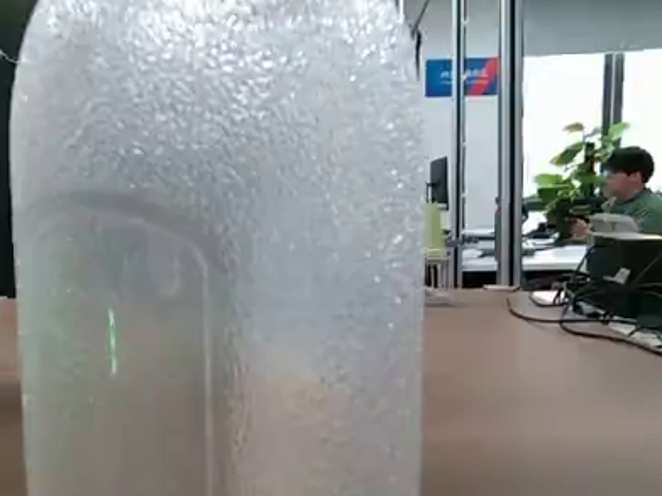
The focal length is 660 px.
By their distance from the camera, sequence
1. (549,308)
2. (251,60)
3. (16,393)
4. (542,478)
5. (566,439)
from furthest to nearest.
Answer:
(549,308)
(16,393)
(566,439)
(542,478)
(251,60)

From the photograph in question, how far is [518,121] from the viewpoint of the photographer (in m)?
1.373

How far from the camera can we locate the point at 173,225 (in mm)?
109

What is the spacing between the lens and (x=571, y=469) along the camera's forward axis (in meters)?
0.442

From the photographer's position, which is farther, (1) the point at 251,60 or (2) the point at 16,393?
(2) the point at 16,393

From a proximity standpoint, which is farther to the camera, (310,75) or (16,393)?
(16,393)

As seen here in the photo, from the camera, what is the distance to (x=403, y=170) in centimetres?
12.5

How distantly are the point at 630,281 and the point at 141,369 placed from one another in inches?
42.11

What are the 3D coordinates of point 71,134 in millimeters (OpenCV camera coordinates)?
(-45, -19, 110)

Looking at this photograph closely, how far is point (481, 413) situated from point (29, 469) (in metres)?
0.491

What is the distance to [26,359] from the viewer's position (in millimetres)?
119

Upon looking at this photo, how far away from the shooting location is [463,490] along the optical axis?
40.5 cm

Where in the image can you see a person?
(637, 202)

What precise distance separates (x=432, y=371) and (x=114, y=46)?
637mm

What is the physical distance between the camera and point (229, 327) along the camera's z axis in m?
0.111

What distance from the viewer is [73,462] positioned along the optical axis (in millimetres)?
114

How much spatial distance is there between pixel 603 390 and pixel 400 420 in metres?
0.577

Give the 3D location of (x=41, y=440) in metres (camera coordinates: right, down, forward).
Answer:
(-0.055, 0.036, 0.117)
